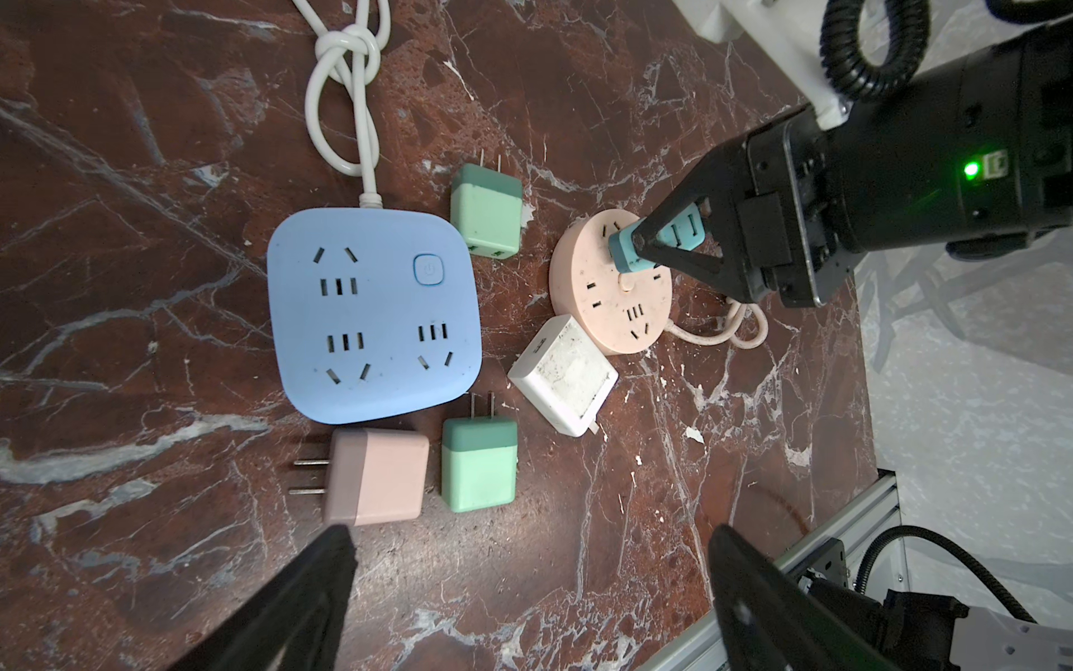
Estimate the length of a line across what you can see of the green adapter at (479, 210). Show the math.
Physical size ≈ 4.4 cm
Edges: (450, 209), (521, 213)
Apparent size = √((521 - 450)² + (213 - 209)²) = 71 px
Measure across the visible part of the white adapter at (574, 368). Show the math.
Physical size ≈ 5.6 cm
Edges: (534, 406), (597, 347)
Apparent size = √((597 - 534)² + (406 - 347)²) = 86 px
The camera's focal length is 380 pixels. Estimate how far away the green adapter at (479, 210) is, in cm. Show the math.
Distance from the camera = focal length · physical size / apparent size = 380 · 4.4 / 71 = 23.5 cm
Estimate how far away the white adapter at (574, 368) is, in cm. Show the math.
Distance from the camera = focal length · physical size / apparent size = 380 · 5.6 / 86 = 24.7 cm
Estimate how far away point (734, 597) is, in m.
0.082
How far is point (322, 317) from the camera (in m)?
0.176
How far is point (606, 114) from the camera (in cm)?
32.0
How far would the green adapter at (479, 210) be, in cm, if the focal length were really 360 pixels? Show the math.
Distance from the camera = focal length · physical size / apparent size = 360 · 4.4 / 71 = 22.3 cm
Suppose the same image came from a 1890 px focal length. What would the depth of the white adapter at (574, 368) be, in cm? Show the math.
Distance from the camera = focal length · physical size / apparent size = 1890 · 5.6 / 86 = 123.1 cm
